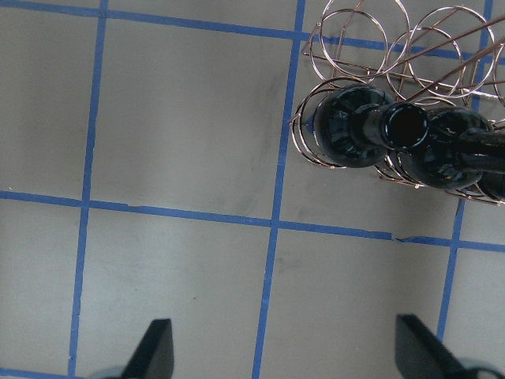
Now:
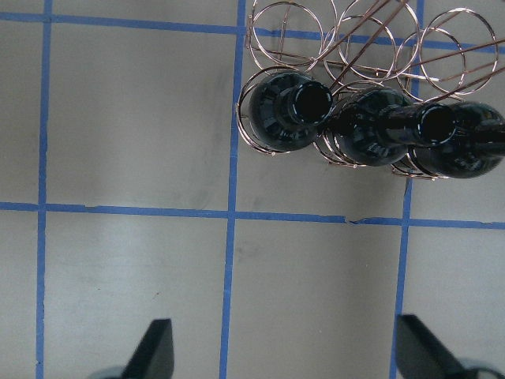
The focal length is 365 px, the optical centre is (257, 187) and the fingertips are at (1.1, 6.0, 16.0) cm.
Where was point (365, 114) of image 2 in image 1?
[440, 135]
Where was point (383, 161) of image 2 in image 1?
[450, 185]
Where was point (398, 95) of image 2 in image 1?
[474, 115]
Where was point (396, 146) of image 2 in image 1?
[471, 171]
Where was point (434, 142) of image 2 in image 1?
out of view
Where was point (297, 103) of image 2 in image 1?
[391, 125]
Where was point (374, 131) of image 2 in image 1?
[453, 154]
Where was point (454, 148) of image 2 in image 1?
out of view
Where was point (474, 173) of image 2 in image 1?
out of view
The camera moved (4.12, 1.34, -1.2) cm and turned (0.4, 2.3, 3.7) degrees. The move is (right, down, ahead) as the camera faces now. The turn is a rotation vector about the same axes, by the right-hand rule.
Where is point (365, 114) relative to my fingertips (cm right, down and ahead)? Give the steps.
Match in image 1: (440, 135)
Lens distortion: small
Corrected for the turn = (440, 135) rotated by (-0.4, -2.3, -3.7) degrees = (418, 128)
Shift in x = 418 - 365 = 53 px
Pixels from centre = 418 - 257 = 161 px
Depth = (focal length * move right - pixels from centre * move ahead) / shift = (365 * 4.12 - 161 * (-1.2)) / 53 = (1503.8 - (-193.2)) / 53 = 1697 / 53 = 32.0 cm
Right of the camera = (x - centre x) * depth / focal length = (365 - 257) * 32.0 / 365 = 9.5 cm
Down from the camera = (y - centre y) * depth / focal length = (114 - 187) * 32.0 / 365 = -6.4 cm
Offset = (right, down, depth) - fingertips = (9.5, -6.4, 32.0) - (1.1, 6.0, 16.0) = (8.4, -12.4, 16.0) cm
Is that point where the fingertips would close? no
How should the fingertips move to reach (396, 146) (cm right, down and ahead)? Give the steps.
Match in image 1: (471, 171)
Lens distortion: small
Corrected for the turn = (471, 171) rotated by (-0.4, -2.3, -3.7) degrees = (450, 161)
Shift in x = 450 - 396 = 54 px
Pixels from centre = 450 - 257 = 193 px
Depth = (focal length * move right - pixels from centre * move ahead) / shift = (365 * 4.12 - 193 * (-1.2)) / 54 = (1503.8 - (-231.6)) / 54 = 1735.4 / 54 = 32.1 cm
Right of the camera = (x - centre x) * depth / focal length = (396 - 257) * 32.1 / 365 = 12.2 cm
Down from the camera = (y - centre y) * depth / focal length = (146 - 187) * 32.1 / 365 = -3.6 cm
Offset = (right, down, depth) - fingertips = (12.2, -3.6, 32.1) - (1.1, 6.0, 16.0) = (11.1, -9.6, 16.1) cm
Is that point where the fingertips would close? no
